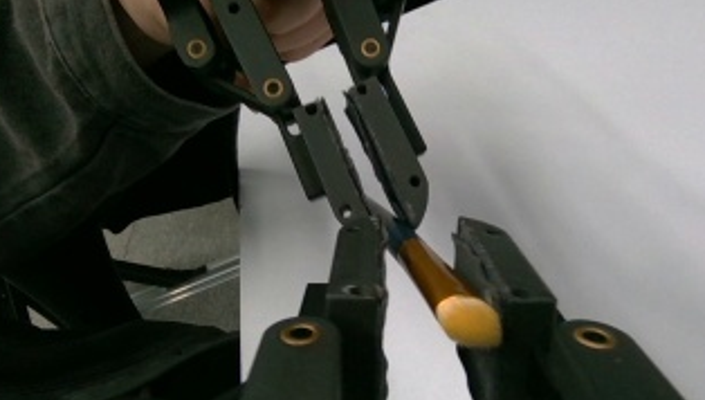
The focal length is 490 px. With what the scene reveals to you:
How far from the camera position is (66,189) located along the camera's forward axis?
0.300 meters

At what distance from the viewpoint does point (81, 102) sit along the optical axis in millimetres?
267

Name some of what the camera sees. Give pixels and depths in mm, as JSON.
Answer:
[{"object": "dark sleeve", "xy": [19, 120], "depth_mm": 278}]

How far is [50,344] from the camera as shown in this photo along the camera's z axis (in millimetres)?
371

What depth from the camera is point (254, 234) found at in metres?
0.328

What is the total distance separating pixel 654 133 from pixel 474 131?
4.10 inches

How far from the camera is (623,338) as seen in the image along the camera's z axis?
0.068 m

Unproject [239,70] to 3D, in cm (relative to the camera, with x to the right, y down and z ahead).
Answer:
(-3.5, -4.0, 15.3)

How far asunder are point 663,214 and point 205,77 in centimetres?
20.9

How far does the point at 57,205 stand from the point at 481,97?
28.8cm

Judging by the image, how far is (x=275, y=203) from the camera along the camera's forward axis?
345 mm

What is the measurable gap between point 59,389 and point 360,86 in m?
0.337

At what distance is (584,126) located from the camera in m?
0.286

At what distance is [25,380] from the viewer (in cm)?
34.1

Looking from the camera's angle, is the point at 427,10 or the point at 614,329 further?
the point at 427,10

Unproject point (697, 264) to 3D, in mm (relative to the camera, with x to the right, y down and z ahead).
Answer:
(146, 27, 200)

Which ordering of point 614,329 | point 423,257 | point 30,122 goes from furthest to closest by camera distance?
point 30,122, point 423,257, point 614,329

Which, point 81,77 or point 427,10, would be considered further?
point 427,10
